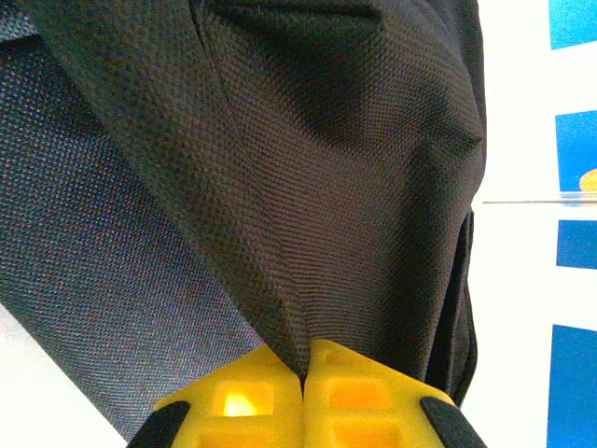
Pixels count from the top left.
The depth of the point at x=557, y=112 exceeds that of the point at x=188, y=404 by forty-six centimetres.
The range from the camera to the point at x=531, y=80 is forty-eight centimetres.
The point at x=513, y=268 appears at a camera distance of seventy-four centimetres.
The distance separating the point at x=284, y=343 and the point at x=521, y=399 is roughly seventy-six centimetres.
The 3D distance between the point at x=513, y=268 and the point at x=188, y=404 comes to eighty-two centimetres.
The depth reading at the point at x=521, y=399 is sixty-five centimetres.
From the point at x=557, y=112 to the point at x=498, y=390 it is fifty centimetres.
